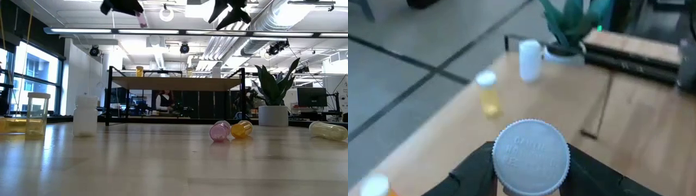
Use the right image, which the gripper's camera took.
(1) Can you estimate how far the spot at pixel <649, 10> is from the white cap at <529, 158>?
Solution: 283.2 centimeters.
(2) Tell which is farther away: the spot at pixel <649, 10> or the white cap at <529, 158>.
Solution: The spot at pixel <649, 10>.
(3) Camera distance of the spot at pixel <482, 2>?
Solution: 330.8 centimeters.
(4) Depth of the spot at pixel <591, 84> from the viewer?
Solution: 42.2 centimeters.
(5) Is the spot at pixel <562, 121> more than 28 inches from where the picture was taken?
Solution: Nope.
